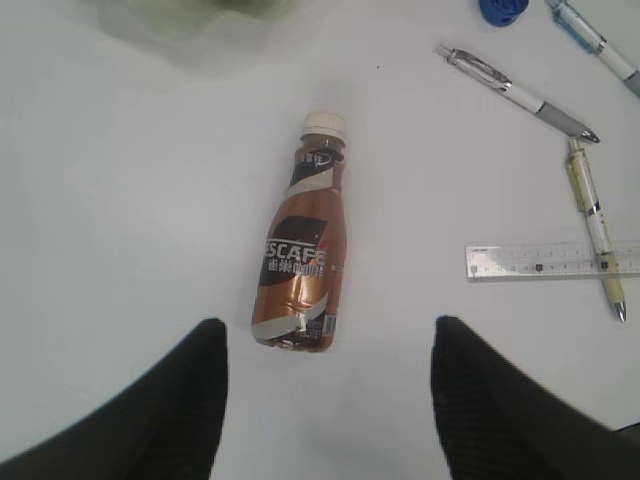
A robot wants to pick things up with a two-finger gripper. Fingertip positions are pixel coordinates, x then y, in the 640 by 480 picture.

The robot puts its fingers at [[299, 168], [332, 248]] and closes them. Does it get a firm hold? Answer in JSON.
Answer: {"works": false, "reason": "too_narrow"}

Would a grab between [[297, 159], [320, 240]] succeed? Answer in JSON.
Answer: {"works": false, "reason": "too_narrow"}

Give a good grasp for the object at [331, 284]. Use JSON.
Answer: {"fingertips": [[255, 219], [362, 237]]}

